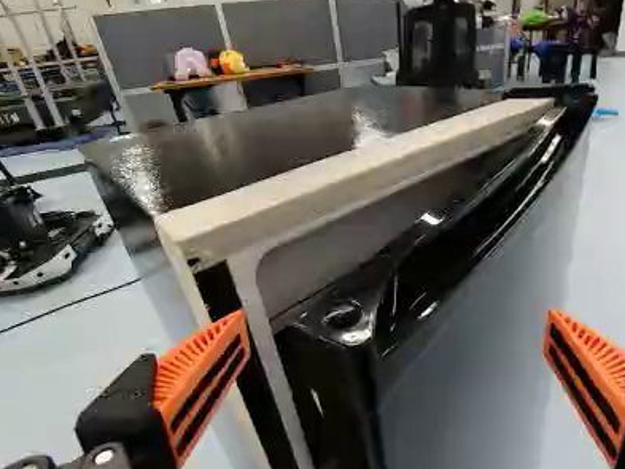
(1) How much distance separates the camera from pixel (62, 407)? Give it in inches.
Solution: About 49.0 inches
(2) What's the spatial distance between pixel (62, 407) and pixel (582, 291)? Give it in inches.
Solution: About 65.7 inches
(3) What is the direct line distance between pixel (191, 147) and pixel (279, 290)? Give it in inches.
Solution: About 8.2 inches
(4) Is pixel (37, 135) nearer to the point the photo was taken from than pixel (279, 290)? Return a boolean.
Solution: False
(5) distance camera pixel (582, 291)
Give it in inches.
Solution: About 45.8 inches
